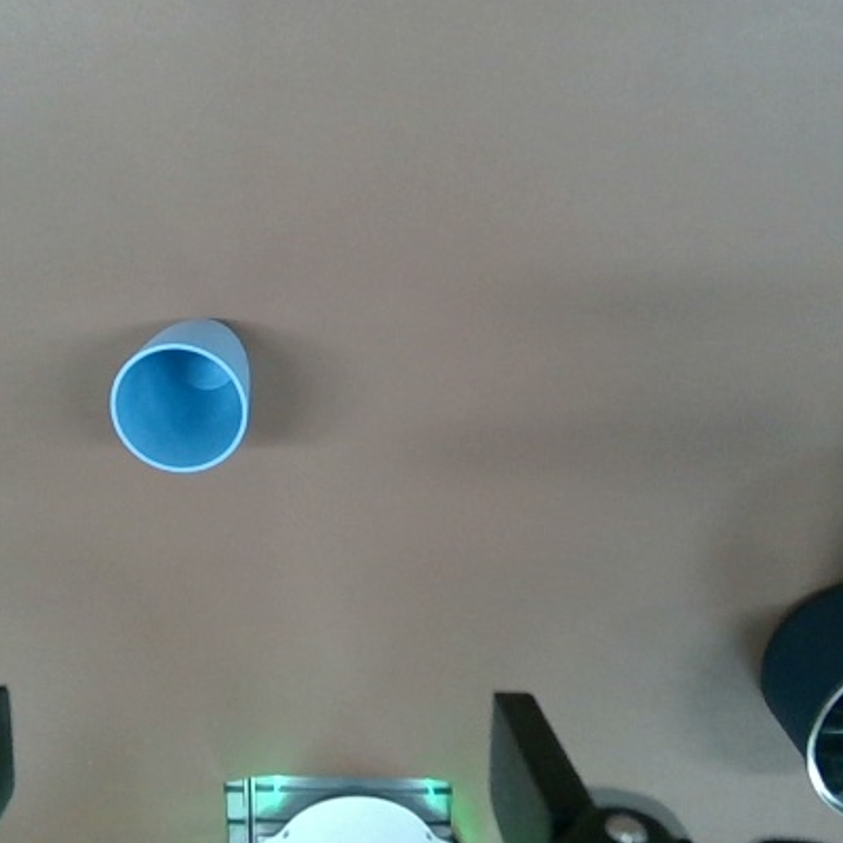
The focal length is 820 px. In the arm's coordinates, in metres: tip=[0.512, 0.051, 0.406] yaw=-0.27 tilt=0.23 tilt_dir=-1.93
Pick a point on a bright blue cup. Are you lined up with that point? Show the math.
Bright blue cup: at (184, 388)
Spot straight below the gripper: (302, 298)
Gap right in the picture ≈ -0.079 m
Gap up in the picture ≈ -0.056 m
Picture right, in the arm's axes = (cos(yaw), sin(yaw)) = (cos(-0.27), sin(-0.27)) = (0.964, -0.267)
Picture up, in the arm's axes = (-sin(yaw), cos(yaw)) = (0.267, 0.964)
Move = gap right · picture right + gap up · picture up = -0.079 · (0.964, -0.267) + (-0.056) · (0.267, 0.964) = (-0.091, -0.033) m
New position = tip + move = (0.512, 0.051) + (-0.091, -0.033) = (0.421, 0.018) m
Length of the move = √((-0.091)² + (-0.033)²) = 0.097 m
Lined up (within 0.02 m)? 0.097 ≥ 0.02, so no
